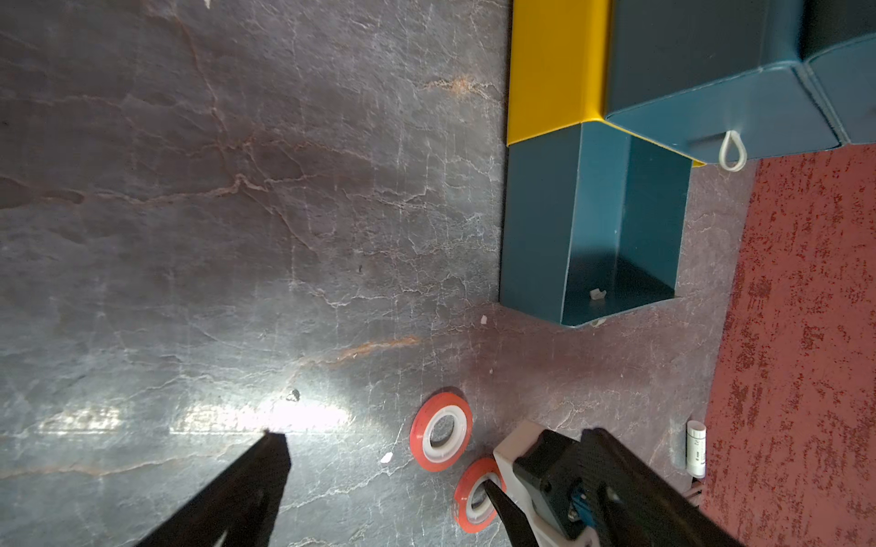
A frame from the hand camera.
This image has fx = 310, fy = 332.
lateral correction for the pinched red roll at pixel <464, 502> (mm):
right: 24
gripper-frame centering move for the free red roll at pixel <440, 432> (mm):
right: 4, down: 119
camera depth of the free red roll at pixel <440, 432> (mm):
233
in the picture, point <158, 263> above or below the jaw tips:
above
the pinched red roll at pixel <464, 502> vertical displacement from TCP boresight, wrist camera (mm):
down: 177
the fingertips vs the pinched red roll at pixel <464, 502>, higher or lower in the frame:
higher
